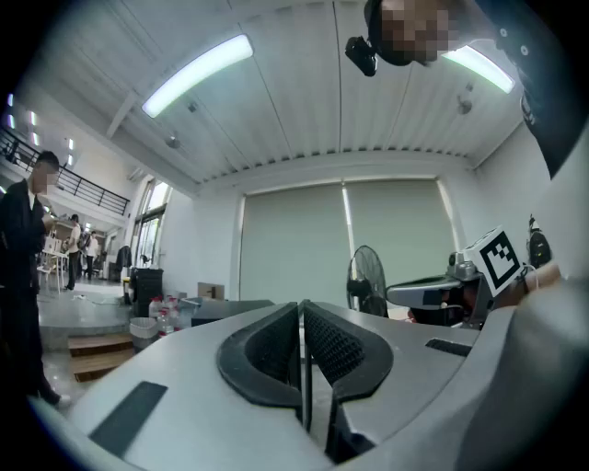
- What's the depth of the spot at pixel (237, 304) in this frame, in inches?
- It's about 25.3 inches away.
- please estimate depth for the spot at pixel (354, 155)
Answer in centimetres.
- Somewhere near 185.1 centimetres.
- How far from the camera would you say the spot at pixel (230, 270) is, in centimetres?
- Maybe 195.0 centimetres.
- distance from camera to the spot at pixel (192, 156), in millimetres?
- 1751 millimetres, roughly.
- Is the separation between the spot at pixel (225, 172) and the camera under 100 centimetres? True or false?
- false
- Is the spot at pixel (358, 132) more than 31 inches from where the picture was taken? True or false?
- true
